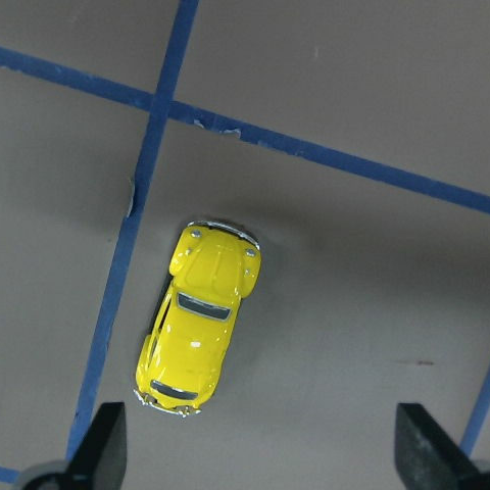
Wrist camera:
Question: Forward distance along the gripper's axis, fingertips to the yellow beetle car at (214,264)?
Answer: 91mm

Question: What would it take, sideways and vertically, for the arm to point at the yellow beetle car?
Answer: 16mm left / 38mm up

